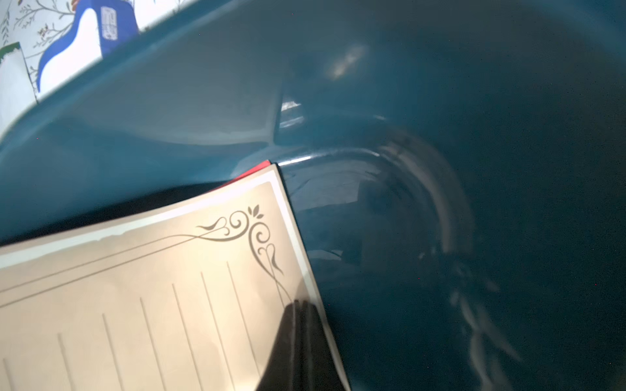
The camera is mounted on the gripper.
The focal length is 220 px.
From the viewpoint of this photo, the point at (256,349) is 91 mm away.
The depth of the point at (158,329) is 86 mm.
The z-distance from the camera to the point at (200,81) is 55 mm.
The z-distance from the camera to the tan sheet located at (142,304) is 86 mm.
